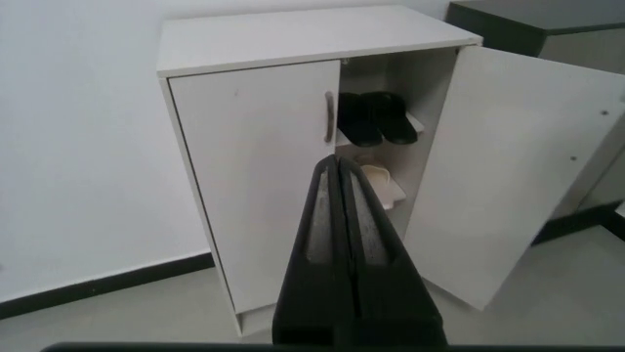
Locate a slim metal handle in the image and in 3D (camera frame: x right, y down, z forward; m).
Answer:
(330, 116), at (0.031, -0.096, 0.484)

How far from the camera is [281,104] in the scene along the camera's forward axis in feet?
1.47

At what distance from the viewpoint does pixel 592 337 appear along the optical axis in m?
0.89

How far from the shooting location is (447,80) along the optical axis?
559 millimetres

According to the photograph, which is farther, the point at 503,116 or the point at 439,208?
the point at 439,208

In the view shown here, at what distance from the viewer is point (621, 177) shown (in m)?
1.03

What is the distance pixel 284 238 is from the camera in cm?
63.6

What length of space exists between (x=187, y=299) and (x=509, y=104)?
919 millimetres

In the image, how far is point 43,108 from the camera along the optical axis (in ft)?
1.95

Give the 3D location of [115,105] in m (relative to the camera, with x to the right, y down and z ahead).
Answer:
(-0.384, -0.149, 0.628)

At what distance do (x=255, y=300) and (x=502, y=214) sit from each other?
55.3cm

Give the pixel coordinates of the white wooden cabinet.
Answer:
[292, 39]

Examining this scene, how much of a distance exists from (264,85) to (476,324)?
2.896 feet

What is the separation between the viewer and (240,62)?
39.2cm

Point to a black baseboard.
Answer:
(98, 286)

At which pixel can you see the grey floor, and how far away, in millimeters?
[547,284], 993 millimeters

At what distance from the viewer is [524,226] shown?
57.8 centimetres

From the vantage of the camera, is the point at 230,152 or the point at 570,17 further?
the point at 570,17

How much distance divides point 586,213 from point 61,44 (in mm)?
1567

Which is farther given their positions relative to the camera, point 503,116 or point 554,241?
point 554,241

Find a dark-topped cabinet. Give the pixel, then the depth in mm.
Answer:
[537,18], 599 mm

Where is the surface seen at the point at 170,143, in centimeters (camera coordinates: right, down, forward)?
(-31.1, -8.3, 70.9)
